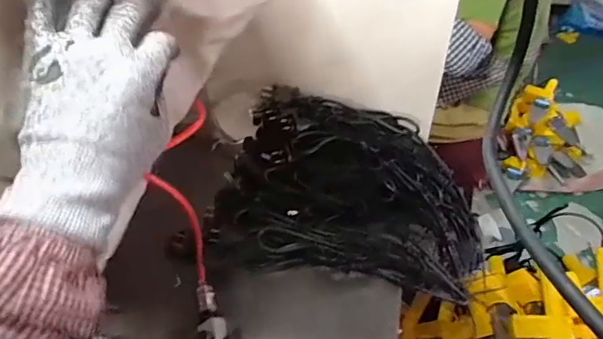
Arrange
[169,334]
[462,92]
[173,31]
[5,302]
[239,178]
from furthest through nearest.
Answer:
[462,92] → [239,178] → [169,334] → [173,31] → [5,302]

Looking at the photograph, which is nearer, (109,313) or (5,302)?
(5,302)

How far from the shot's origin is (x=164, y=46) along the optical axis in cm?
30.1

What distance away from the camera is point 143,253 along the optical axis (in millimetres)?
645

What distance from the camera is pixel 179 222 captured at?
2.282 ft

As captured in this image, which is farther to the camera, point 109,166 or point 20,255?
point 109,166

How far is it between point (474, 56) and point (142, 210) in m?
0.714

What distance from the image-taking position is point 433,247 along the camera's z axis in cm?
64.7

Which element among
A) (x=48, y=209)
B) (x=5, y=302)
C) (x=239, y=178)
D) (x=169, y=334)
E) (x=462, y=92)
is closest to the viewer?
(x=5, y=302)

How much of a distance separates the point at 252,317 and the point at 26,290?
0.350m

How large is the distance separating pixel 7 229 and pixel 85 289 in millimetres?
51

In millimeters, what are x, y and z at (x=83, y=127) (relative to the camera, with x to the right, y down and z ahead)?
(-124, -24, 274)

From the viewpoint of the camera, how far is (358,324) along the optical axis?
21.85 inches

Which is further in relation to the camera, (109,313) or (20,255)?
(109,313)

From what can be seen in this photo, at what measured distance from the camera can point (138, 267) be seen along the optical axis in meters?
0.622

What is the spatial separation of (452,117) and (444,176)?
51.2cm

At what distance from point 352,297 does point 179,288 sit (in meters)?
0.213

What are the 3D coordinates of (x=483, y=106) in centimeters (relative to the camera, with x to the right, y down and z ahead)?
(43.4, -15.0, 114.9)

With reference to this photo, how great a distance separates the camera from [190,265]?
608mm

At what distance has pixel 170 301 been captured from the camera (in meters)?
0.580

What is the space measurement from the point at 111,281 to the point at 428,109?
1.597 ft

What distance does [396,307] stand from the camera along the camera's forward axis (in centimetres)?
57.7

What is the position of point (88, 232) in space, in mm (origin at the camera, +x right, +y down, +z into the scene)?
(-120, 36, 271)
